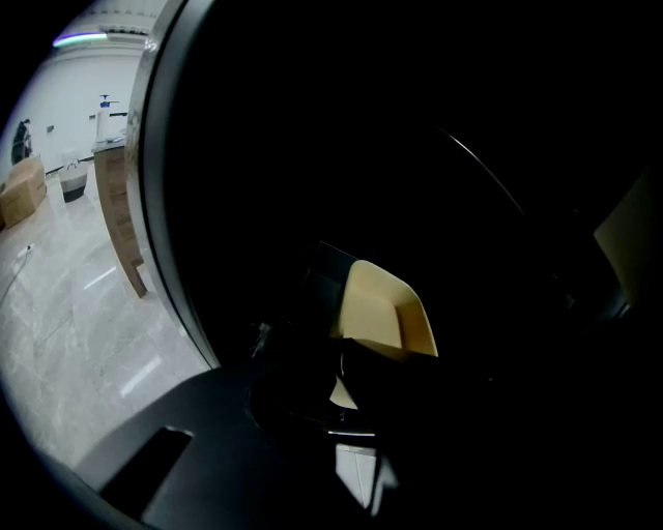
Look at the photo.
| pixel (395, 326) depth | 18 centimetres |
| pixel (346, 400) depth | 11 centimetres |
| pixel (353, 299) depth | 18 centimetres |
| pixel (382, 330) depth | 17 centimetres |
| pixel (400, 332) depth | 18 centimetres |
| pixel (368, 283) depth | 20 centimetres |
